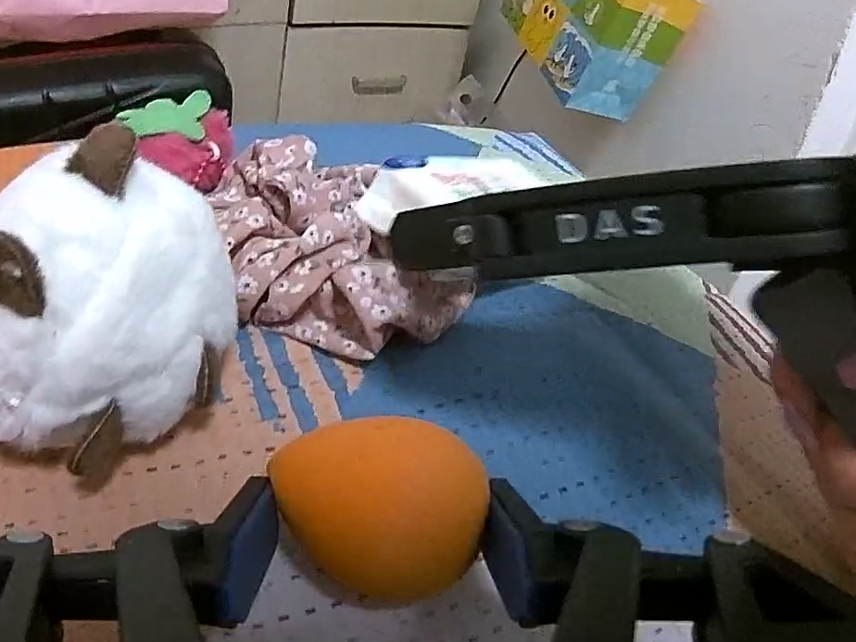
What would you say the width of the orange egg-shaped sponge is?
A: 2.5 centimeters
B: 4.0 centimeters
B
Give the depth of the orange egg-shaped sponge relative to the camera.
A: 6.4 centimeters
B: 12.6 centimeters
B
